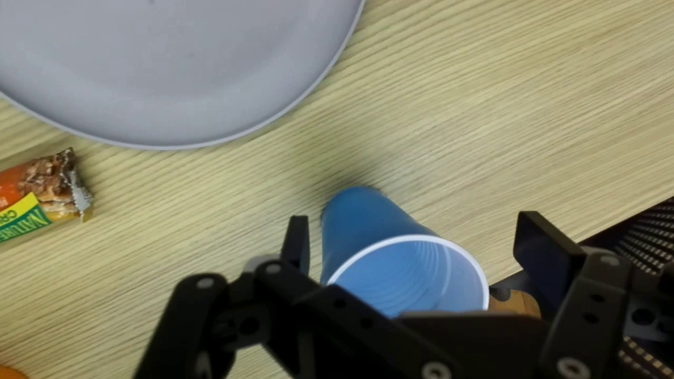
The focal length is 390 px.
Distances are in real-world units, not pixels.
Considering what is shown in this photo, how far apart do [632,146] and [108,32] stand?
39.7 cm

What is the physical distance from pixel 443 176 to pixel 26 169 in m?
0.279

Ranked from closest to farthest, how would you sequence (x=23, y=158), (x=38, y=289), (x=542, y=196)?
(x=23, y=158) < (x=38, y=289) < (x=542, y=196)

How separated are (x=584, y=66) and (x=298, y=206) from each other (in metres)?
0.240

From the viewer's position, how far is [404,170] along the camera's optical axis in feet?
0.967

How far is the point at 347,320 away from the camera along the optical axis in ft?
0.284

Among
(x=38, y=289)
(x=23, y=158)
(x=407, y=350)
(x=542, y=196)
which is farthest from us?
(x=542, y=196)

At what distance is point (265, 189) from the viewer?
0.282 metres

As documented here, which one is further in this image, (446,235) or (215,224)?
(446,235)

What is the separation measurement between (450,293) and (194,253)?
0.187 meters

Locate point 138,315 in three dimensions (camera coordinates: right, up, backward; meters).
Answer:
(-0.156, -0.098, -0.300)

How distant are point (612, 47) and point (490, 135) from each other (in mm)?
110

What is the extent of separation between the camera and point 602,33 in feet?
0.933

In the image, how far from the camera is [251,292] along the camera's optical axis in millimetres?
113

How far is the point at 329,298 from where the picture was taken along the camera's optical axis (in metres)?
0.094

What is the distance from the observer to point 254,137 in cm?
26.9

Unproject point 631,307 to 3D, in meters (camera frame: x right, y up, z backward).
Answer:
(0.085, -0.034, -0.113)

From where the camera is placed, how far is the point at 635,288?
0.359 ft

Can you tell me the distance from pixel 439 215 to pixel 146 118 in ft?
0.739

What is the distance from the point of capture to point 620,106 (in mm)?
308

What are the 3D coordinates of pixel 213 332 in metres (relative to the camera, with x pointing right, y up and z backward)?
(-0.033, -0.037, -0.100)

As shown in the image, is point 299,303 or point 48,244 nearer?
point 299,303

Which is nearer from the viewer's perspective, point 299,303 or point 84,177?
point 299,303
